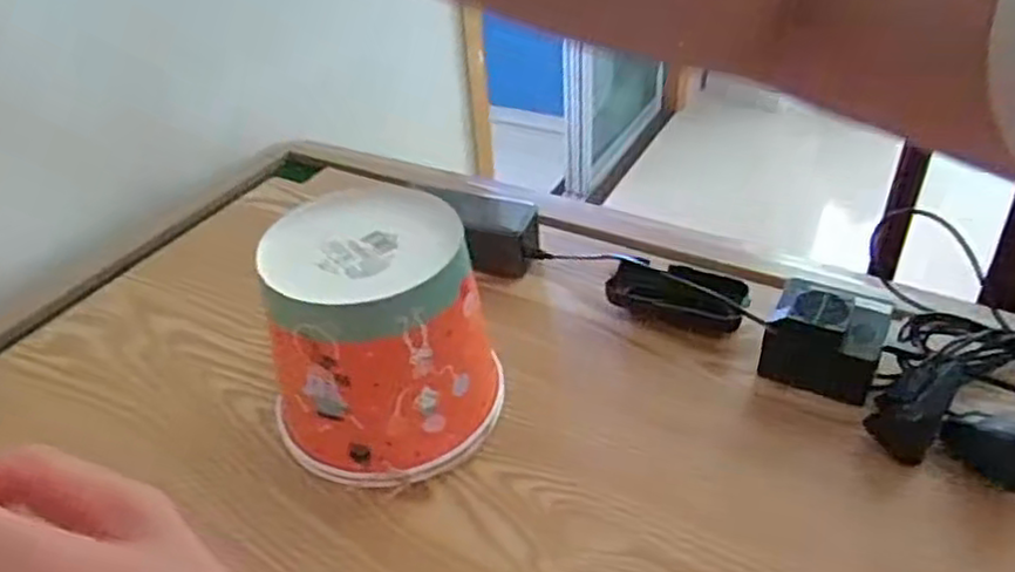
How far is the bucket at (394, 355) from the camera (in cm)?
53.7
